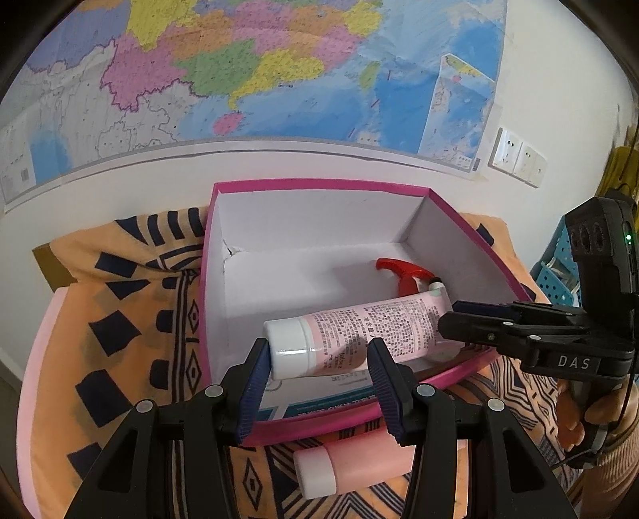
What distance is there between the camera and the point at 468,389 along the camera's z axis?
221 mm

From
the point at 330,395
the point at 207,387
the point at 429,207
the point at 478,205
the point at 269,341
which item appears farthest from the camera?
the point at 478,205

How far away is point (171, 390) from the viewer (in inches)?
7.10

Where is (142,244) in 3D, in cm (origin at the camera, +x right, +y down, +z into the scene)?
(-23.3, -4.8, 25.8)

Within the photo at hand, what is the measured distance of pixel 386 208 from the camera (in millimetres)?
325

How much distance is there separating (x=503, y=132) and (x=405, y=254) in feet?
1.048

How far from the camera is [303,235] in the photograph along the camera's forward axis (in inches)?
12.60

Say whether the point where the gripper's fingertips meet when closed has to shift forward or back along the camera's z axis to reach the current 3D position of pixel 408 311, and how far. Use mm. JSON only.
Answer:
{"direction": "forward", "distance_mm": 22}

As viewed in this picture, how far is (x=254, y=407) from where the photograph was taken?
0.266 ft

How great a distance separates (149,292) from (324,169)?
282 millimetres

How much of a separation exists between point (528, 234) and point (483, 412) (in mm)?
769

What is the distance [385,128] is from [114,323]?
42.9cm

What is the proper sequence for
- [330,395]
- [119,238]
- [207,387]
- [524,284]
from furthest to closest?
[524,284] > [119,238] > [330,395] > [207,387]

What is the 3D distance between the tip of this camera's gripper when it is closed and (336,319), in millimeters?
17

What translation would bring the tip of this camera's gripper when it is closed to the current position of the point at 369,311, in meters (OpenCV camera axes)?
(0.029, -0.017, 0.013)

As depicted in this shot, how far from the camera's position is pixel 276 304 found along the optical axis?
267 mm

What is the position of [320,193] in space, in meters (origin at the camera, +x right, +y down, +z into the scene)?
(0.000, -0.104, 0.280)

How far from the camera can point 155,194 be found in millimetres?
266

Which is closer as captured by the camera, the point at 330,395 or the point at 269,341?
the point at 269,341

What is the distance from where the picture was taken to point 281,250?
32.6 cm

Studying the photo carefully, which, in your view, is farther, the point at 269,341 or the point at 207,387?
the point at 269,341

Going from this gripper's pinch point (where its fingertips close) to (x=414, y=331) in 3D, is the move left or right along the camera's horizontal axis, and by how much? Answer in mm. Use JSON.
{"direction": "right", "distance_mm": 60}

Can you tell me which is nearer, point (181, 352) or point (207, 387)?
point (207, 387)

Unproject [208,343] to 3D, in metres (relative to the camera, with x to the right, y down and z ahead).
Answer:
(-0.062, 0.035, 0.124)

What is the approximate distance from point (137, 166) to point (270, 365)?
312 mm

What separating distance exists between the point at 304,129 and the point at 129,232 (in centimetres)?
26.3

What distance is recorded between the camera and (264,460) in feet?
0.509
